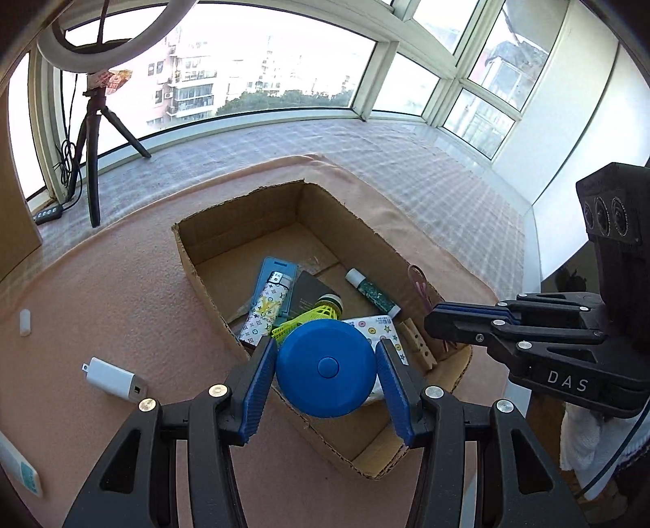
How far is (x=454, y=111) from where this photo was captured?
1212 mm

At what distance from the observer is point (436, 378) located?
0.217 m

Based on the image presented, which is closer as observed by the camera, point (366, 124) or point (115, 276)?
point (115, 276)

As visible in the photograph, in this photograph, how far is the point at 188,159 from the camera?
393 mm

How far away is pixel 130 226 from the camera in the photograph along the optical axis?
266mm

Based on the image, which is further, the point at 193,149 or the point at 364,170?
the point at 364,170

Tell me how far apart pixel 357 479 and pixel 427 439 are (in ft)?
0.559

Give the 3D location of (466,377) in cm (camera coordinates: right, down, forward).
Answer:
(17.1, 12.4, 25.2)

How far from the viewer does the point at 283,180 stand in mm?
409

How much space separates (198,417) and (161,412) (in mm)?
18

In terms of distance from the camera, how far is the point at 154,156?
37.9 cm

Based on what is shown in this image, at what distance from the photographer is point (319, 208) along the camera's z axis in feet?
1.013

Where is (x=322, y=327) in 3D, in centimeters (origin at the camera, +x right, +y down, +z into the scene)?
(-0.1, 2.5, 11.8)

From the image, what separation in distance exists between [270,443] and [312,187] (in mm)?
284

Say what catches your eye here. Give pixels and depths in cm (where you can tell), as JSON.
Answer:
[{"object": "open cardboard box", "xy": [203, 276]}, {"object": "blue round disc", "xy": [325, 368], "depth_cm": 11.0}, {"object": "ring light tripod", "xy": [94, 154]}, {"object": "white charger", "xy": [116, 380]}, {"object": "lotion bottle", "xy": [20, 471]}]

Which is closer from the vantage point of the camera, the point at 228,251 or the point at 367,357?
the point at 367,357

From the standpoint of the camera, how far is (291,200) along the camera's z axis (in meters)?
0.306

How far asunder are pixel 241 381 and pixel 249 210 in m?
0.224
